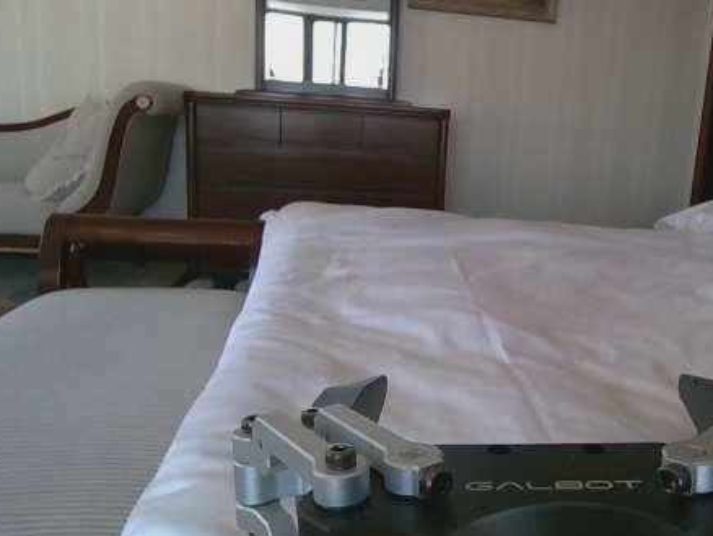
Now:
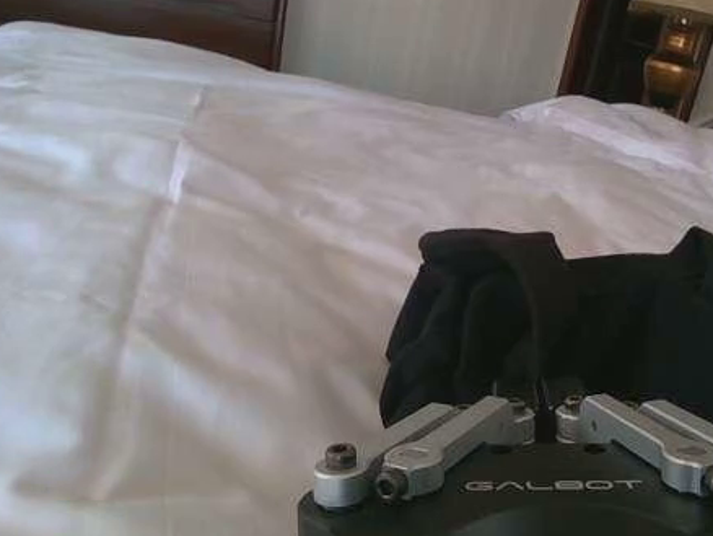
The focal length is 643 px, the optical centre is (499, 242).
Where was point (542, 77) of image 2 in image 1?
[676, 174]
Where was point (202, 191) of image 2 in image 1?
[517, 352]
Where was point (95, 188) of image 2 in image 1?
[452, 355]
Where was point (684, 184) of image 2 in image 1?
out of view
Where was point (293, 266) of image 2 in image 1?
[606, 404]
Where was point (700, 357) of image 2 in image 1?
out of view
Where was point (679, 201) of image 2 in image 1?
out of view
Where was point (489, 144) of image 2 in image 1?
[671, 270]
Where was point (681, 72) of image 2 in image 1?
out of view
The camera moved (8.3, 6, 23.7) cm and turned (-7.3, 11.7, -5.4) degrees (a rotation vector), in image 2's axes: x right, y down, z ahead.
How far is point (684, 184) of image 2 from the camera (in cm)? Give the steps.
Same point in image 1: out of view, so can't triangulate
Estimated depth: about 98.1 cm
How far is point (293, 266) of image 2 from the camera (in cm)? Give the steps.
Same point in image 1: (606, 404)
Lens distortion: small
With the camera's turn undone = (606, 404) rotated by (7.3, -11.7, 5.4) degrees = (461, 321)
Disparity in x = 461 - 293 = 168 px
Pixels from centre = 461 - 499 = -38 px
Depth = (focal length * move right - pixels from centre * move ahead) / disparity = (643 * 8.3 - (-38) * 23.7) / 168 = (5336.9 - (-900.6)) / 168 = 6237.5 / 168 = 37.1 cm
